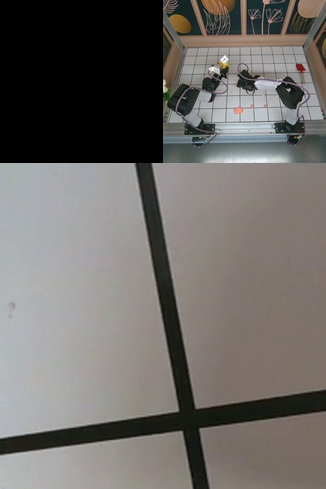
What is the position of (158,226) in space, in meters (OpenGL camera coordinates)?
(0.000, 0.020, -0.128)

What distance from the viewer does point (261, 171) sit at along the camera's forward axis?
11.6cm

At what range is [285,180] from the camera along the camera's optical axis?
11.3 cm

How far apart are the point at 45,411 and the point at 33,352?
0.046 ft

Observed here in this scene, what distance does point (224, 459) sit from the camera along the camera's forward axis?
0.394 feet

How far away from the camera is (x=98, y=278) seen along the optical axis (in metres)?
0.136

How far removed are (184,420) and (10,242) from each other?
0.059 metres

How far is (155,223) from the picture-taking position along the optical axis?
0.128 metres

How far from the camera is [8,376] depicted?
0.149 m

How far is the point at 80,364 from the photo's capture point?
13.8 cm

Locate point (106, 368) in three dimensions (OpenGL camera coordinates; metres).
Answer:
(-0.012, -0.010, -0.135)

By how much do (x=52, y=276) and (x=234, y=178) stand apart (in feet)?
0.156

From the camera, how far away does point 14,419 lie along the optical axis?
0.149 meters

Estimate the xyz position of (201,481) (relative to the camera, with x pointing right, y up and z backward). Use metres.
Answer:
(0.008, -0.032, -0.123)

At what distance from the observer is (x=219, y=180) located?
0.396ft

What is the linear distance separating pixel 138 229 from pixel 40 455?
57mm

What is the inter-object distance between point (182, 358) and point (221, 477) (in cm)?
2.6

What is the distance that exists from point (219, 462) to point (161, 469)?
14 millimetres
